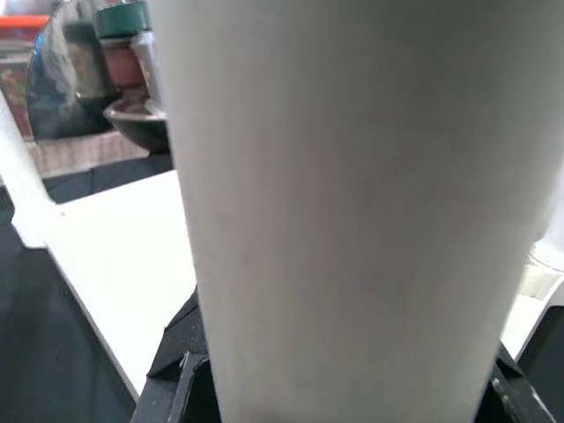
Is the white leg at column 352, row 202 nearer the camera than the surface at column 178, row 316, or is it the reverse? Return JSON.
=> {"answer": "white leg at column 352, row 202"}
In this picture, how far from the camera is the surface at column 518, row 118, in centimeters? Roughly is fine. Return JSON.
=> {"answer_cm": 4}
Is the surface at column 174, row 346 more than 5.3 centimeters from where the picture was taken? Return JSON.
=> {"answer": true}
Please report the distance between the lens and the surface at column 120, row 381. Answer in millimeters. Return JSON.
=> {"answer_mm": 247}
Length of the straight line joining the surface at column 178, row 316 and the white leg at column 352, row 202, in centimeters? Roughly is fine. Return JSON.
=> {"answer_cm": 5}
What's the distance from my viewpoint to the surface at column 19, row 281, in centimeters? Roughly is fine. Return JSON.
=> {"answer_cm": 36}
